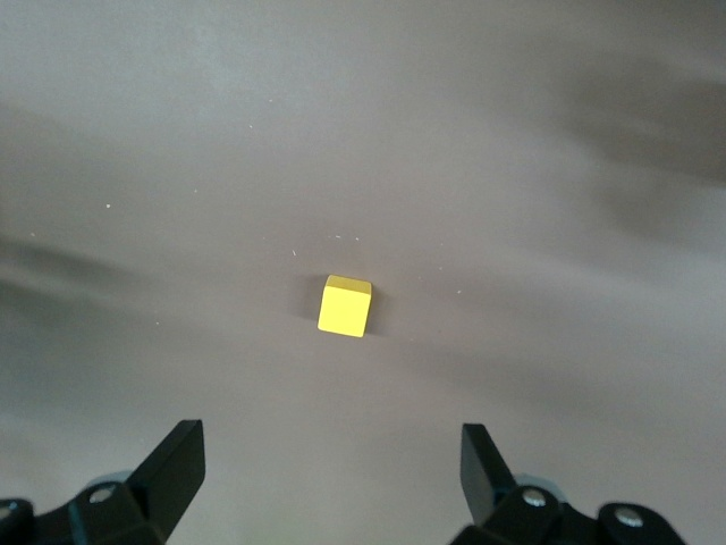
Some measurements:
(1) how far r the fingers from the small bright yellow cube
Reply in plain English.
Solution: Approximately 0.302 m.
